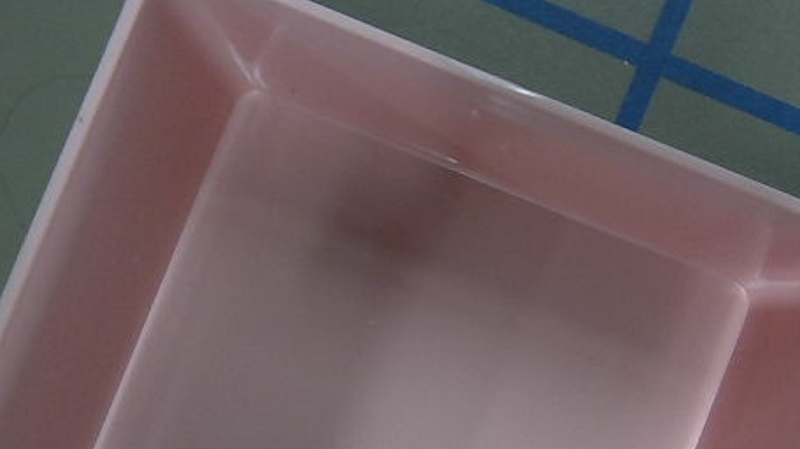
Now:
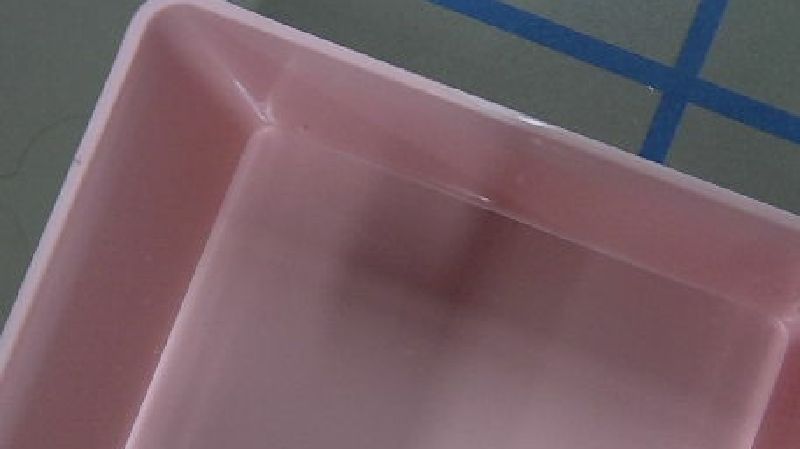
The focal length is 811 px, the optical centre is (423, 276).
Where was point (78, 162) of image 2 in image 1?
[77, 118]
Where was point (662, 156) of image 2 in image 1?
[635, 127]
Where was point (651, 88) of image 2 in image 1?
[626, 62]
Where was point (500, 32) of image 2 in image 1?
[482, 4]
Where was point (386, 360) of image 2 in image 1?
[367, 320]
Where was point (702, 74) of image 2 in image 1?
[675, 50]
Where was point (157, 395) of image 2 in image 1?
[142, 351]
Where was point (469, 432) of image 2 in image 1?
[446, 389]
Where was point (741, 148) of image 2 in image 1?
[709, 122]
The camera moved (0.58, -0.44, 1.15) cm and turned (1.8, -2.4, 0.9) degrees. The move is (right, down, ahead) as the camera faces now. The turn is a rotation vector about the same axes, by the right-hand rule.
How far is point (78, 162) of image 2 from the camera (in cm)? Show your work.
Same point in image 1: (77, 118)
Lens distortion: small
Corrected for the turn = (77, 118) rotated by (-1.8, 2.4, -0.9) degrees = (116, 152)
Shift in x = 116 - 78 = 38 px
Pixels from centre = 116 - 423 = -307 px
Depth = (focal length × move right - pixels from centre × move ahead) / shift = (811 × 0.58 - (-307) × 1.15) / 38 = (470.38 - (-353.05)) / 38 = 823.43 / 38 = 21.7 cm
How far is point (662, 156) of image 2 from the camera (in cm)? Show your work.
Same point in image 1: (635, 127)
Lens distortion: small
Corrected for the turn = (635, 127) rotated by (-1.8, 2.4, -0.9) degrees = (668, 148)
Shift in y = 148 - 156 = -8 px, too small to triangulate
Estimated depth ≈ 31.7 cm
